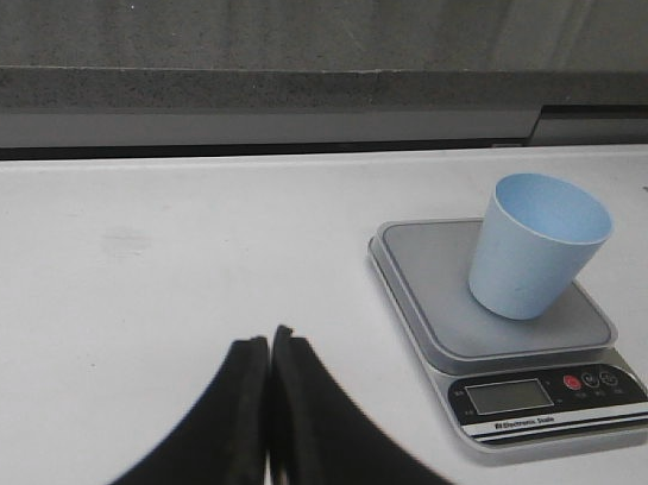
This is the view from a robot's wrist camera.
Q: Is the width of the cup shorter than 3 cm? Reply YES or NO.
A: NO
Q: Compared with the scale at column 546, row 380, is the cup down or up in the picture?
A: Up
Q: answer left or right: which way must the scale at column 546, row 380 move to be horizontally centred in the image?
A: Left
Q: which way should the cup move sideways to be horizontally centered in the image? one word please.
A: Left
